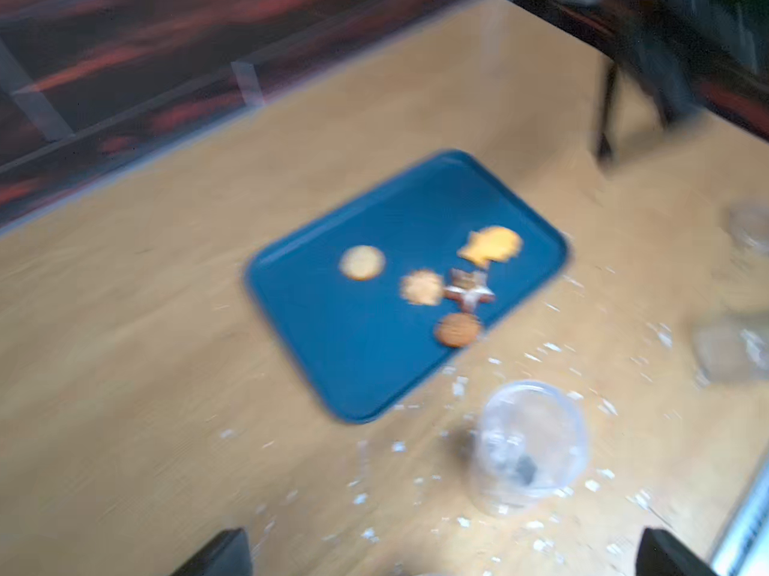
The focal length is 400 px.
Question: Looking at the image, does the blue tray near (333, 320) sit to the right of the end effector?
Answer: no

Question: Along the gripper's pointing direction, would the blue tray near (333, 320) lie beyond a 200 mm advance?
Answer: yes

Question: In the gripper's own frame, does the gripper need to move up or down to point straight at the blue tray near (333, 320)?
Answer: down

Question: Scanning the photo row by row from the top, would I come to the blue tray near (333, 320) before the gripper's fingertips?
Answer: yes

